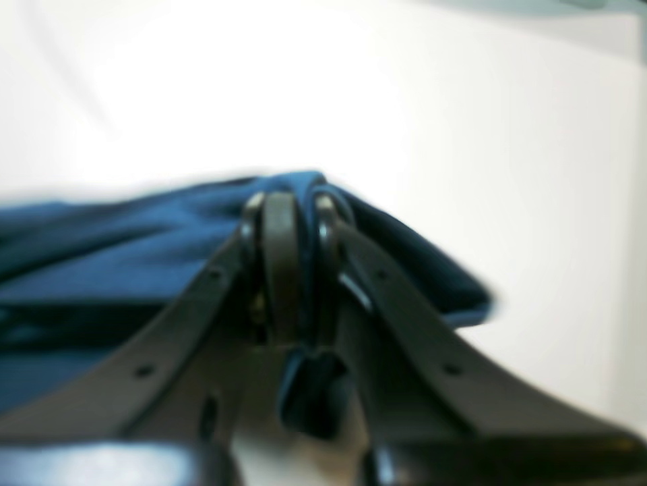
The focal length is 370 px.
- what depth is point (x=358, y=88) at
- ~34.3 cm
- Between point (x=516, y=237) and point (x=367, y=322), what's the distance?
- ~27.1 cm
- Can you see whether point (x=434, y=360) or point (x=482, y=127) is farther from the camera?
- point (x=482, y=127)
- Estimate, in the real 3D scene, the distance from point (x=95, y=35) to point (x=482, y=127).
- ~37.0 cm
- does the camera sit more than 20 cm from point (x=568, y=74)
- yes
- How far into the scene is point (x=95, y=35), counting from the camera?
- ~33.4 cm
